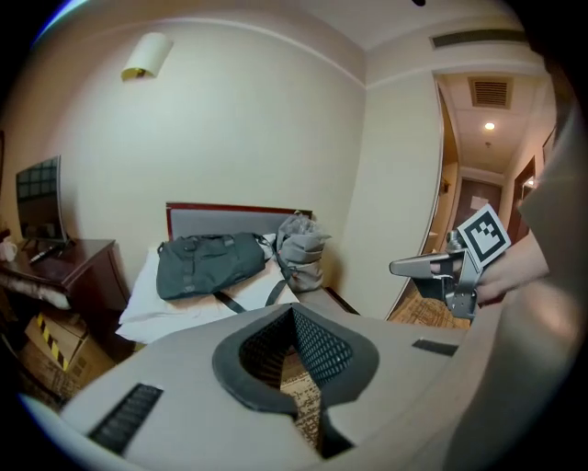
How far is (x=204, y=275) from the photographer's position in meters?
0.482

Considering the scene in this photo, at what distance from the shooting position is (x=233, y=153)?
0.671m

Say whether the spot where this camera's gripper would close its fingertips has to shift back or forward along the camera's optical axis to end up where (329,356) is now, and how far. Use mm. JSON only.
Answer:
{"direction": "back", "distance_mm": 47}

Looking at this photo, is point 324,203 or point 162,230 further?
point 324,203

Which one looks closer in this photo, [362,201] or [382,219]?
[382,219]

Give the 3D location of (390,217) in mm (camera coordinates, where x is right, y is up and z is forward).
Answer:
(746, 126, 897)

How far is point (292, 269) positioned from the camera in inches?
28.10

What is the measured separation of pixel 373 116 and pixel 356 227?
1.029m

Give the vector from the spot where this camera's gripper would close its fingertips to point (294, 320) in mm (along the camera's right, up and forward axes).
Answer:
(-5, -13, -12)

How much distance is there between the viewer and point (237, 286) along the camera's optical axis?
1.882 ft

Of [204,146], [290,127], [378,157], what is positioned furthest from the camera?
[378,157]

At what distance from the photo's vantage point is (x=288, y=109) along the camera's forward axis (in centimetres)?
70.5

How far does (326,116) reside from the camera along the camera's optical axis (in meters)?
0.827

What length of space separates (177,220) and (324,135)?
3.595 feet

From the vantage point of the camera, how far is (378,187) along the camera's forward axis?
97.3cm

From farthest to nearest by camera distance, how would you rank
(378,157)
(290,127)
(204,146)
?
(378,157) > (290,127) > (204,146)

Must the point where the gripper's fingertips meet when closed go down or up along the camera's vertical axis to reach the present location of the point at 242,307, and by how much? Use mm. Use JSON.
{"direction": "down", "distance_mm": 244}

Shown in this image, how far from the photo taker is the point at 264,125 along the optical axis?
686mm

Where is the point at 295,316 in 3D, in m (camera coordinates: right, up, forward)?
(0.004, -0.063, 0.097)

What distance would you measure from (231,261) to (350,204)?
1.109 m

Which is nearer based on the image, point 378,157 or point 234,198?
point 234,198

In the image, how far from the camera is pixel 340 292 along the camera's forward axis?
1.322 metres

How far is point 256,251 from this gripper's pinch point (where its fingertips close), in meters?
0.501

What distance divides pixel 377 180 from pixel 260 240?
1008 mm

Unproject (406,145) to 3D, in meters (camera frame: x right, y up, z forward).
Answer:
(0.836, 0.640, 0.725)

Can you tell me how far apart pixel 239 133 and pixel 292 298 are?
2.897 ft

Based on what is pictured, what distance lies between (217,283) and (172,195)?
0.539 metres
